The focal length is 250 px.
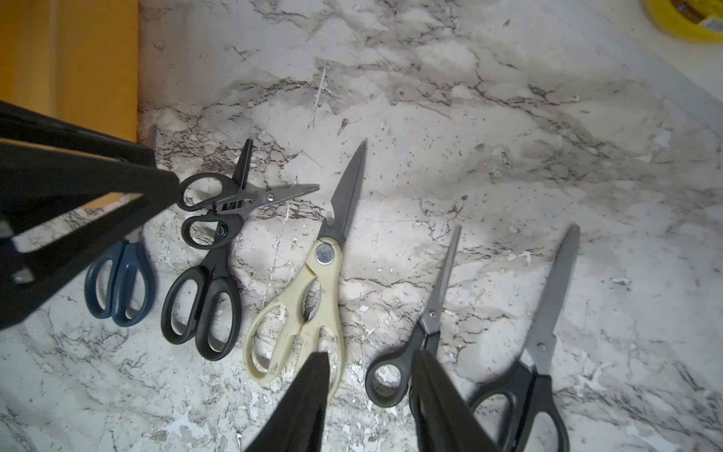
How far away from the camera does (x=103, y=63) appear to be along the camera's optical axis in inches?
7.45

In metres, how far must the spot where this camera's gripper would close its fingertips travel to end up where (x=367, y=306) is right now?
0.104

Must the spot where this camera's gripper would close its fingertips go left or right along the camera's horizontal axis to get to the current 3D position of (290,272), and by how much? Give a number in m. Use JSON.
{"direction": "left", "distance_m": 0.061}

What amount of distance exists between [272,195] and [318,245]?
0.190 feet

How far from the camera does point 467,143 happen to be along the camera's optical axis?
0.187 meters

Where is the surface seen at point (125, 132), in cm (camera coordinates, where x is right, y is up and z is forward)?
(-19.7, 7.1, 20.9)

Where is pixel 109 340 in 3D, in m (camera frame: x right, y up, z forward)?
(-0.240, -0.102, 0.239)

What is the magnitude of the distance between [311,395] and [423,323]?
13.1 centimetres

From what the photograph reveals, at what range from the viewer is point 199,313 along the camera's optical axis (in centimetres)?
21.3

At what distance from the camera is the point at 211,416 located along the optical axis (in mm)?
221

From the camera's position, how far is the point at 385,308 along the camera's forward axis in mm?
197

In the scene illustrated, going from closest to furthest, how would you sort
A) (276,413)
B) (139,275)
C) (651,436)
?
(276,413), (651,436), (139,275)

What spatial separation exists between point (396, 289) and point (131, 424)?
27.5cm

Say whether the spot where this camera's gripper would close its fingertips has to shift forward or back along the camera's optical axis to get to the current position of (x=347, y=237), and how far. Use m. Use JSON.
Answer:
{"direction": "forward", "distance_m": 0.104}

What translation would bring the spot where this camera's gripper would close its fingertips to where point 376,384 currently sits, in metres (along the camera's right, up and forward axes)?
(0.010, -0.066, 0.103)

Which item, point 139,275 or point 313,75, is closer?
point 313,75

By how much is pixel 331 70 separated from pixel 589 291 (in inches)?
9.56

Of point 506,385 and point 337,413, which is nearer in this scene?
point 506,385

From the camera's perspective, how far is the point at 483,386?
18.5 cm

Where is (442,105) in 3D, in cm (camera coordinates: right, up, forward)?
(5.9, 8.3, 19.0)

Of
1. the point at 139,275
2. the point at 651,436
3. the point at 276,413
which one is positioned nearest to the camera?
the point at 276,413

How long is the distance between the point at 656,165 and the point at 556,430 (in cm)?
18.2

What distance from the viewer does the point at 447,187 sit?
190 mm

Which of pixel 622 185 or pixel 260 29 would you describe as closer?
pixel 622 185

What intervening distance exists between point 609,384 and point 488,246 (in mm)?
116

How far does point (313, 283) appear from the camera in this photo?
0.205 metres

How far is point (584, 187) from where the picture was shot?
175mm
